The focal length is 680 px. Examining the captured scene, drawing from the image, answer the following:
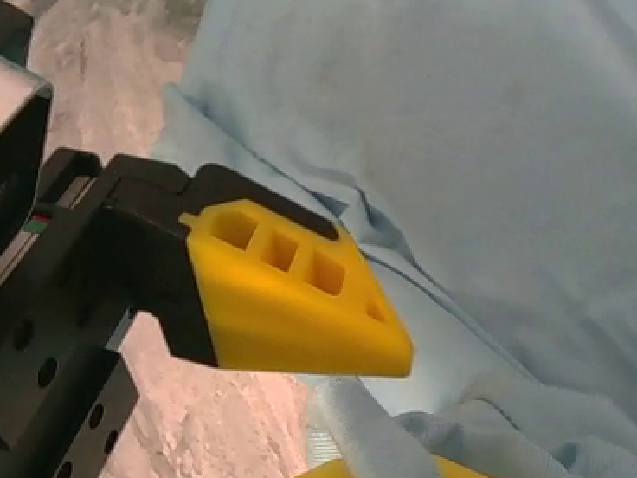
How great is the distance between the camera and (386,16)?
1.156 ft

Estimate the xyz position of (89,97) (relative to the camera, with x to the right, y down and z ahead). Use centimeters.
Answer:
(-18.3, -11.3, 55.5)

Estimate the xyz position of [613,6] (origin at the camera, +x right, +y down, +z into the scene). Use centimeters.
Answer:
(12.2, -9.7, 26.9)

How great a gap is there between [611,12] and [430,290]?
14.0 cm

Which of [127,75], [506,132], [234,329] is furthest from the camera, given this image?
[127,75]

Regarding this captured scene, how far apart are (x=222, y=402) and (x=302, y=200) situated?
0.406 feet

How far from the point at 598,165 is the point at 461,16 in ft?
0.354

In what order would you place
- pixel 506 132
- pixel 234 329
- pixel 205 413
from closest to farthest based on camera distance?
pixel 234 329 < pixel 506 132 < pixel 205 413

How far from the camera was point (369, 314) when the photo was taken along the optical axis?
0.168 metres

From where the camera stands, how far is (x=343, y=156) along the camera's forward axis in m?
0.350

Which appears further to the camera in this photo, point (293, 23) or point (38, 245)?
point (293, 23)

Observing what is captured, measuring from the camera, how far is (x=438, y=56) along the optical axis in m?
0.324

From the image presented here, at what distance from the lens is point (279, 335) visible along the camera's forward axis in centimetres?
17.4

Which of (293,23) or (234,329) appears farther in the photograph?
(293,23)

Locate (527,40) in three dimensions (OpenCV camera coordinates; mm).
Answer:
(93, -88, 293)

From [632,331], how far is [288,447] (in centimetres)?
18.3

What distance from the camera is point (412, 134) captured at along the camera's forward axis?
0.322 metres

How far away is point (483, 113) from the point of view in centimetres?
29.9

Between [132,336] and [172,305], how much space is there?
289 mm

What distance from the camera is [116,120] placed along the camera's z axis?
520mm

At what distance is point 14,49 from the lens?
11.0 cm

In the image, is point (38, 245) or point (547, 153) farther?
point (547, 153)
